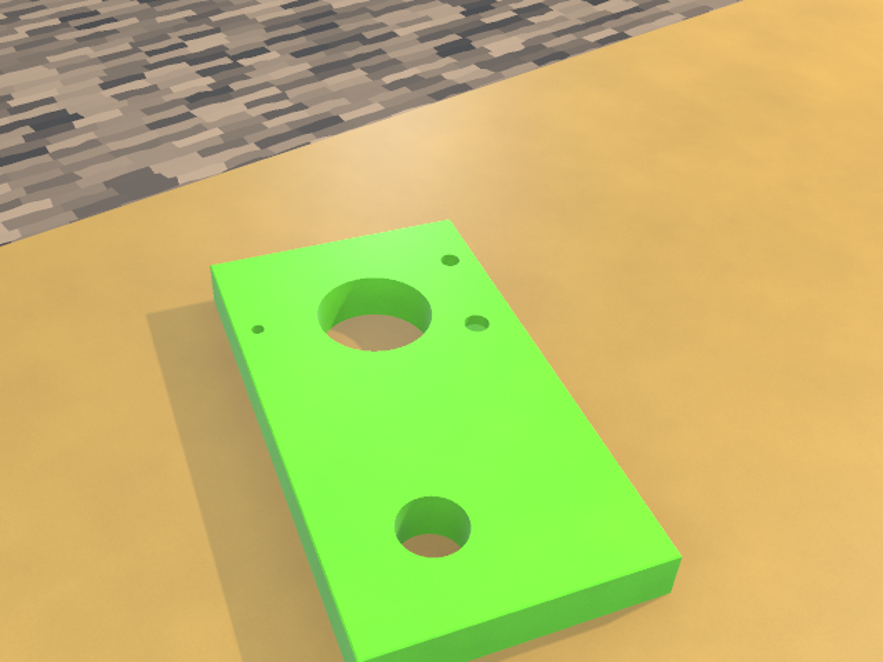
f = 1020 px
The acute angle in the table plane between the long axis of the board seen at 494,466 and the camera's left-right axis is 68 deg.
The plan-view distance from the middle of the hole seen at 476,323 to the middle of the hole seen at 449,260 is 37 millimetres.
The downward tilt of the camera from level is 41 deg.
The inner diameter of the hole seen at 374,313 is 40 millimetres.
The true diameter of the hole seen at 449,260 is 7 millimetres.
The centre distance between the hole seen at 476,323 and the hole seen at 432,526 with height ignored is 90 millimetres.
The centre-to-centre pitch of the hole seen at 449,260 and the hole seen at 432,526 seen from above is 125 millimetres.
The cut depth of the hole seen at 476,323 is 4 millimetres.
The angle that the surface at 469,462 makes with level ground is 0 deg.
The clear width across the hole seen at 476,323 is 9 millimetres.
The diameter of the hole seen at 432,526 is 22 millimetres.
